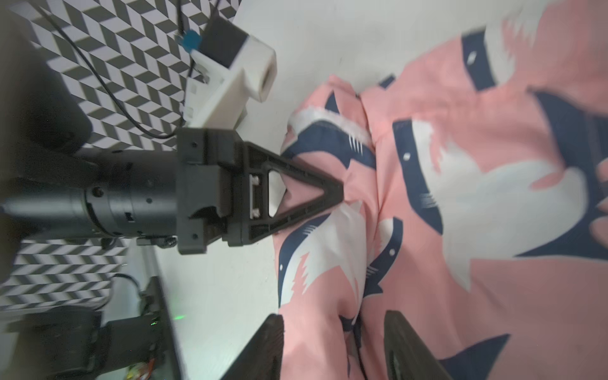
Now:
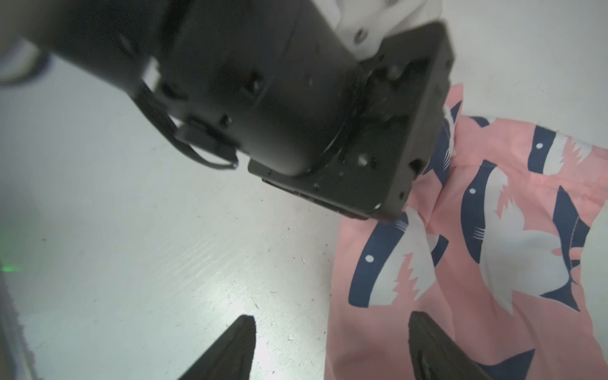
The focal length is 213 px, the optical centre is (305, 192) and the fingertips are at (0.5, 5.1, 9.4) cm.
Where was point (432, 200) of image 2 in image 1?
[371, 186]
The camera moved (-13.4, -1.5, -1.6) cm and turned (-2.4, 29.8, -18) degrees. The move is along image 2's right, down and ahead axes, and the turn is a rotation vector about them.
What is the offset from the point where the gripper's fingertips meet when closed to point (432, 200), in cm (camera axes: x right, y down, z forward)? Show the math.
In image 1: (371, 186)
Lens distortion: small
Without the rotation = (371, 186) rotated by (2.4, -29.8, 18) degrees = (259, 180)
Parallax in x = 259 - 432 = -173 px
Pixels from centre = 259 - 305 = -46 px
Depth = (focal length * move right - pixels from centre * move ahead) / parallax = (213 * (-13.4) - (-46) * (-1.6)) / (-173) = (-2854.2 - 73.6) / (-173) = -2927.8 / (-173) = 16.9 cm
Right of the camera = (x - centre x) * depth / focal length = (432 - 305) * 16.9 / 213 = 10.1 cm
Down from the camera = (y - centre y) * depth / focal length = (200 - 192) * 16.9 / 213 = 0.6 cm
Offset = (right, down, depth) - fingertips = (10.1, 0.6, 16.9) - (0.5, 5.1, 9.4) = (9.6, -4.5, 7.5) cm
Between the fingers? no
